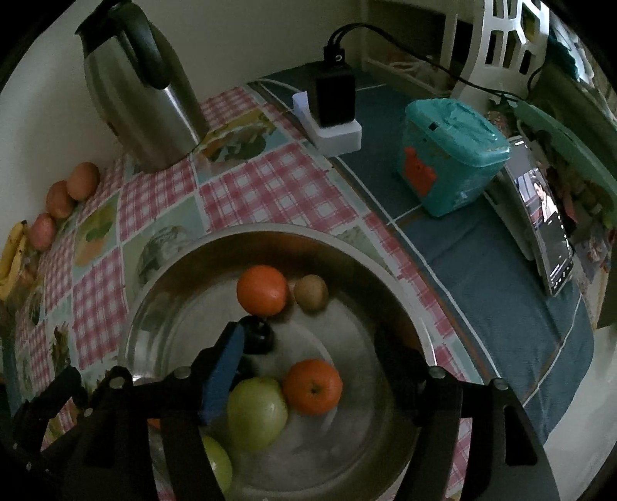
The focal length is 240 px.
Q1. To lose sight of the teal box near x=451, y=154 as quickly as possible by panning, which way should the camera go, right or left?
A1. Left.

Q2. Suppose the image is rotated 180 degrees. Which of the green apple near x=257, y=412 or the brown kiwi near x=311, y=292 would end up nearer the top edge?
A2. The green apple.

